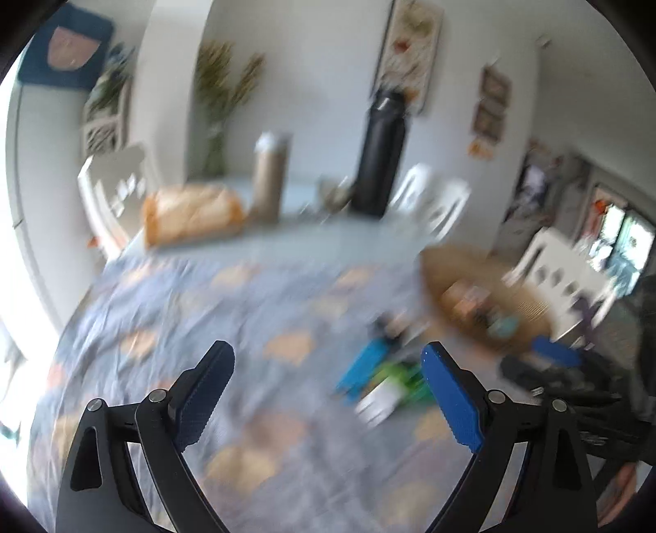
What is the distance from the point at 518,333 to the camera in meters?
0.335

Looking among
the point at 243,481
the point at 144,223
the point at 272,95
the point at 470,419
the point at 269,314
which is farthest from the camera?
the point at 272,95

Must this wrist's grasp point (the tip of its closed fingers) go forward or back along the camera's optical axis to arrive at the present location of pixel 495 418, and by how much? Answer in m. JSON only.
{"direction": "back", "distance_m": 0.075}

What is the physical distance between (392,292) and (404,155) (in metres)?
0.950

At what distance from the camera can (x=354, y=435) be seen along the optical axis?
0.191m

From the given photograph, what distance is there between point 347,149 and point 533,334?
979 millimetres

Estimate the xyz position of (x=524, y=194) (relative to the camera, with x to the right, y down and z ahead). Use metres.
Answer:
(3.204, -1.286, 2.983)

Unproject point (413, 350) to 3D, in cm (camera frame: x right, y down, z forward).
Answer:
(11.0, 9.6, 29.5)

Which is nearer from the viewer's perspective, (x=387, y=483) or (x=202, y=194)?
(x=387, y=483)

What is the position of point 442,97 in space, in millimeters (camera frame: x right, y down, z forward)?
(579, -872, 922)

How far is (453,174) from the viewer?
1.190m

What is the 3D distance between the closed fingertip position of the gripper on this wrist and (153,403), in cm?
9.0

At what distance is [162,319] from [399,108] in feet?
2.244

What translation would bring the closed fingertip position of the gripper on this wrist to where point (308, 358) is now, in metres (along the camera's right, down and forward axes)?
(-0.018, 0.055, 0.131)

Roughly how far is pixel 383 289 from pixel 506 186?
61.94 inches

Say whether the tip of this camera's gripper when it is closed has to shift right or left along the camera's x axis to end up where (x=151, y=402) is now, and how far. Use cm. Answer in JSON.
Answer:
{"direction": "left", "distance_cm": 5.8}

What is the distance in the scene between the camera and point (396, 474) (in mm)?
160

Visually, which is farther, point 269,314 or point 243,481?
point 269,314

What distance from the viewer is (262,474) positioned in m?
0.146

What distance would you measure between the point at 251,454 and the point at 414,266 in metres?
0.442

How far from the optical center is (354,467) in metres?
0.164

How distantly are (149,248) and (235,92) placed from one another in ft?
2.402

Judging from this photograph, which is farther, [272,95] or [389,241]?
[272,95]

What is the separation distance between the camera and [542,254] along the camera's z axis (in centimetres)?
60.3

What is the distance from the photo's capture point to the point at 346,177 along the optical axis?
1073 mm

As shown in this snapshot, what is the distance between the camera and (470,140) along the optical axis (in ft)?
3.551

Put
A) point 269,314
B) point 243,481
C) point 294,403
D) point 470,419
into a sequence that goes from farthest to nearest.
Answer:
1. point 269,314
2. point 294,403
3. point 243,481
4. point 470,419
